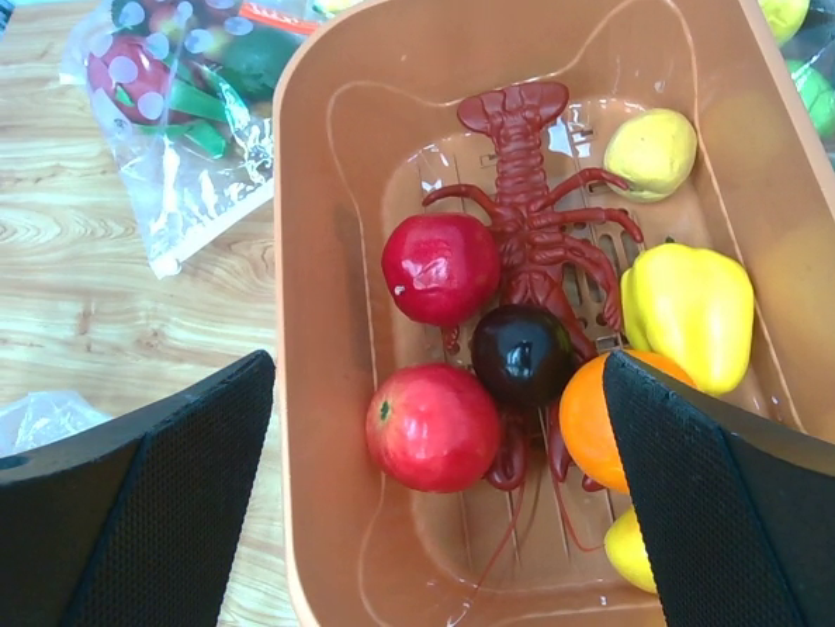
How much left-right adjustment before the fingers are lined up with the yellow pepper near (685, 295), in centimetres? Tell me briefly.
Around 13.9 centimeters right.
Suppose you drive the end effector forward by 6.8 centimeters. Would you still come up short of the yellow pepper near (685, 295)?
Yep.
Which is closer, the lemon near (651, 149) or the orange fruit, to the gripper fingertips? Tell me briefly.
The nearer one: the orange fruit.
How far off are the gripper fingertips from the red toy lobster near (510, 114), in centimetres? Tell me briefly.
It's 29.3 centimeters.
